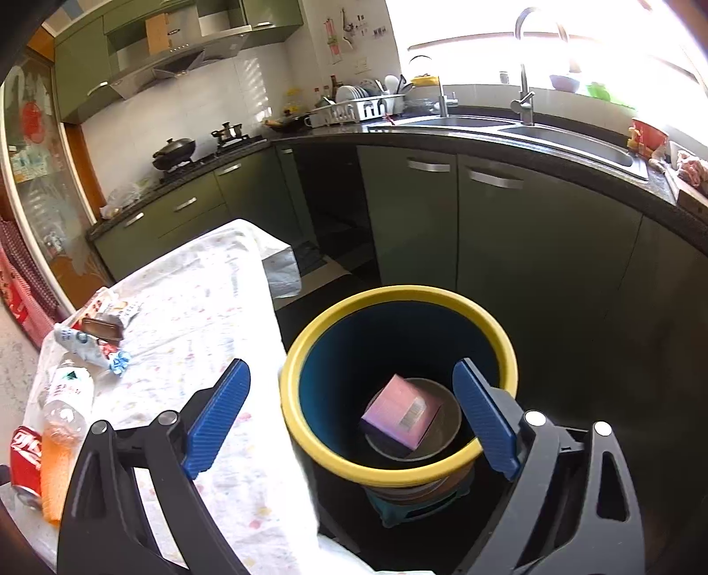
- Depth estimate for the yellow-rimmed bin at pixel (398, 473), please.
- About 16.5 cm.
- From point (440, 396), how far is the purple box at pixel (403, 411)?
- About 7.5 cm.
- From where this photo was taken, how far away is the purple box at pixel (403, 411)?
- About 30.1 cm.
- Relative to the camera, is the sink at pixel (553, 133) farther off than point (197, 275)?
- Yes.
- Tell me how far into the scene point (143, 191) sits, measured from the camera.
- About 134.0 cm.
